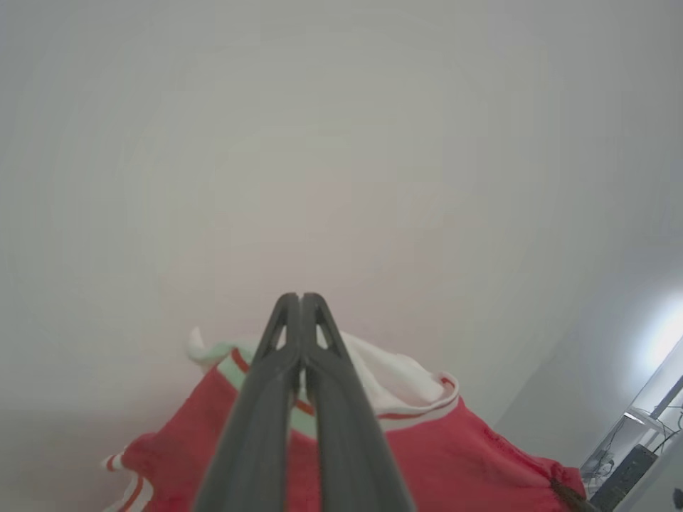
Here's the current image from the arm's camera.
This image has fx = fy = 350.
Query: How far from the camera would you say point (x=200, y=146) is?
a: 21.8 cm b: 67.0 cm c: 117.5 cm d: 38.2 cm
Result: a: 21.8 cm
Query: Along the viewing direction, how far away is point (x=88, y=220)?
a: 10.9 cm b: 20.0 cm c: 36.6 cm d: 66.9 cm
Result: b: 20.0 cm
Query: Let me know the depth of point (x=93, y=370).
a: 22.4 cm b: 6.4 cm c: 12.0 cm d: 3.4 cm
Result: a: 22.4 cm
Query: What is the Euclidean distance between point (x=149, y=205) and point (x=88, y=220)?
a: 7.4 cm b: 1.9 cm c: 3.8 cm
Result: c: 3.8 cm
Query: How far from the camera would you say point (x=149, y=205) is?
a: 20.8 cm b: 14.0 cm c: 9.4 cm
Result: a: 20.8 cm
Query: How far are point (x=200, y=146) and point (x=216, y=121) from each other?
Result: 2.0 cm
